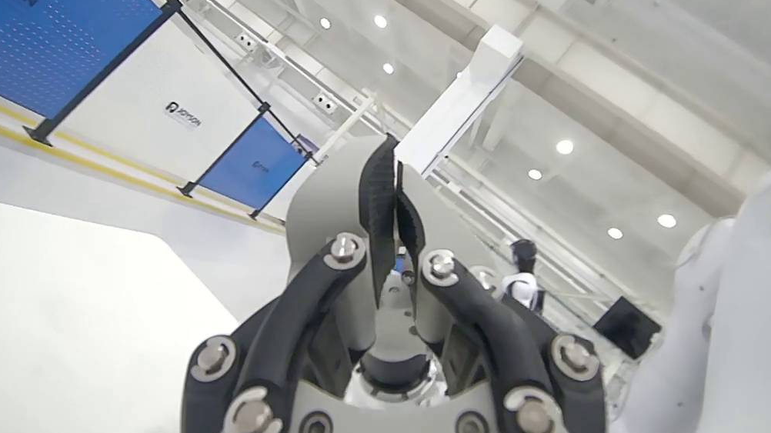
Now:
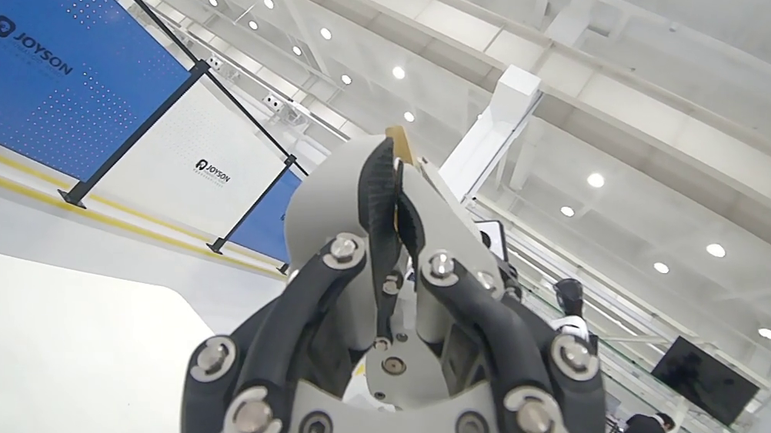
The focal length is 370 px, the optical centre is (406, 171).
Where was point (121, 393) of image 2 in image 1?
[118, 333]
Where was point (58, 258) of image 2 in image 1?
[27, 197]
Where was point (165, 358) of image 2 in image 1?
[153, 302]
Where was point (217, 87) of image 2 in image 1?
[189, 26]
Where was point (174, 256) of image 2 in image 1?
[144, 198]
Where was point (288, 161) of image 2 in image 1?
[261, 108]
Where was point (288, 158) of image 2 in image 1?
[262, 106]
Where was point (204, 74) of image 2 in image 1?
[175, 12]
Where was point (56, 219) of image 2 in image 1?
[21, 156]
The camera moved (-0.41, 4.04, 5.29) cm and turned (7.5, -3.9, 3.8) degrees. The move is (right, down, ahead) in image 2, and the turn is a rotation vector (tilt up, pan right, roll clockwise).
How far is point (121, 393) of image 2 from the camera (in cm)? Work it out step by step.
In image 1: (118, 333)
Lens distortion: too large to triangulate
Depth by eye ≈ 36.5 cm
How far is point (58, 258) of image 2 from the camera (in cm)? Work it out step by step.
In image 1: (27, 197)
Lens distortion: too large to triangulate
Depth by eye ≈ 153.8 cm
